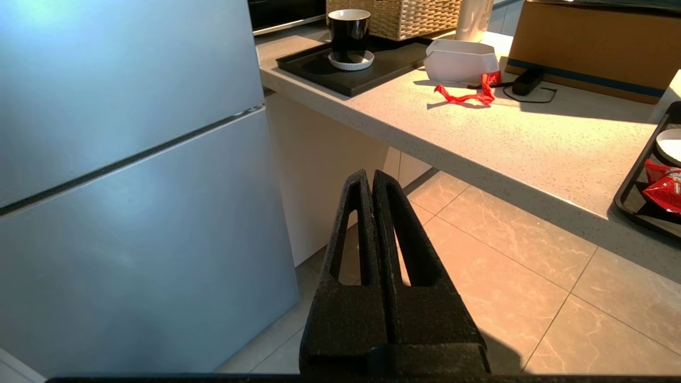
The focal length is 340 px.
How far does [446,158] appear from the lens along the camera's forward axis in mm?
527

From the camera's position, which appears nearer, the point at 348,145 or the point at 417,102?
the point at 417,102

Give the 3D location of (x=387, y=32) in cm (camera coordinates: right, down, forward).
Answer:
(10.9, -39.2, 84.0)

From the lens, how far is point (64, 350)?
693 mm

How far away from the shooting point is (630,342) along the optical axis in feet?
3.63

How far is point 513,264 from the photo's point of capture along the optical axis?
51.15 inches

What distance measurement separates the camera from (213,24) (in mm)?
607

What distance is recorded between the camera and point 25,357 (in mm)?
643

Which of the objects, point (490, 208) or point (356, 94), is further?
point (490, 208)

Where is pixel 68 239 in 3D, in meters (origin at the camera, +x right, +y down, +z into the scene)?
(-0.485, 0.082, 0.609)

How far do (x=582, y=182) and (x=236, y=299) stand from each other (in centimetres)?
85.9

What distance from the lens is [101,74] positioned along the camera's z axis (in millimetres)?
527

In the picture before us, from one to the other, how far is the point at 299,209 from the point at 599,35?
84.1cm

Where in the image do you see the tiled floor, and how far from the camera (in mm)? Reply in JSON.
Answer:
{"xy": [506, 256], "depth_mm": 1328}

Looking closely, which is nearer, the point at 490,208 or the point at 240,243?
the point at 240,243

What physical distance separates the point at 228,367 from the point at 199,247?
1.552ft

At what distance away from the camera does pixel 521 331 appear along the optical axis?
111.2 centimetres

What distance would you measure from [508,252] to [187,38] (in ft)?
4.20
